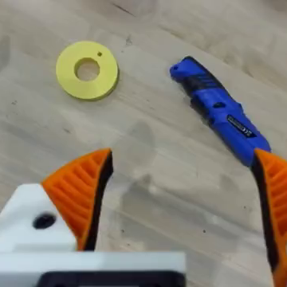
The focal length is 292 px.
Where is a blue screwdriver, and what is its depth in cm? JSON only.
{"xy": [222, 112], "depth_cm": 42.3}
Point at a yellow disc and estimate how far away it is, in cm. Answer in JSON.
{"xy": [87, 70], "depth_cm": 44.4}
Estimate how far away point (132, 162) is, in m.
0.438
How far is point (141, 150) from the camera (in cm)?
44.2
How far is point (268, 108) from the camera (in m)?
0.477
